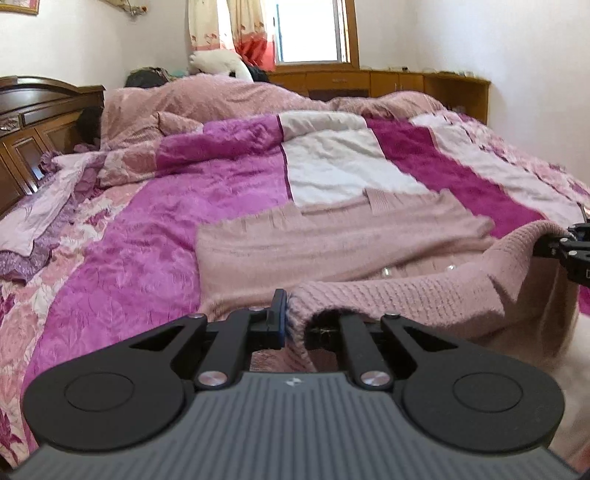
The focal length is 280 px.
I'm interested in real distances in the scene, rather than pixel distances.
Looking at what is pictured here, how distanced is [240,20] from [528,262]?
277.8 cm

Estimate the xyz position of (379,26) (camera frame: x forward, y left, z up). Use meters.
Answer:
(2.273, -0.910, 2.206)

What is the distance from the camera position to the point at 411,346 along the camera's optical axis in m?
0.071

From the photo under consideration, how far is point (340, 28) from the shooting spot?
233.0 centimetres

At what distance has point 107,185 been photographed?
72.3 cm

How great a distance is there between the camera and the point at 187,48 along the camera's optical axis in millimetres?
2154

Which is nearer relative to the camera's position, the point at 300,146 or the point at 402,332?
the point at 402,332

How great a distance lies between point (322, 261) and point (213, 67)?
2.402 meters

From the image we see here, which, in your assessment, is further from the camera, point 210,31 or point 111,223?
point 210,31

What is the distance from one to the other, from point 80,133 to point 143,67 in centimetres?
144.0

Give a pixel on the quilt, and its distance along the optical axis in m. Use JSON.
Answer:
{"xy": [165, 207], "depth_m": 0.552}

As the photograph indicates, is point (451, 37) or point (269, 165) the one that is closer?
point (269, 165)

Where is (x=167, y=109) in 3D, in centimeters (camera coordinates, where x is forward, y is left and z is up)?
(103.4, 56.2, 53.4)

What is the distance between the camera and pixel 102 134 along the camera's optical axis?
3.706 feet

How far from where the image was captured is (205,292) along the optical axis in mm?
291

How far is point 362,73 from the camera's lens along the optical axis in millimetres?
2208

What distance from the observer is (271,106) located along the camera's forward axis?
117.1 centimetres

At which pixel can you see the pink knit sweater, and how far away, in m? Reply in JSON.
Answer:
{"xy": [332, 236], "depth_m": 0.382}

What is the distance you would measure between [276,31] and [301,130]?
2313 millimetres
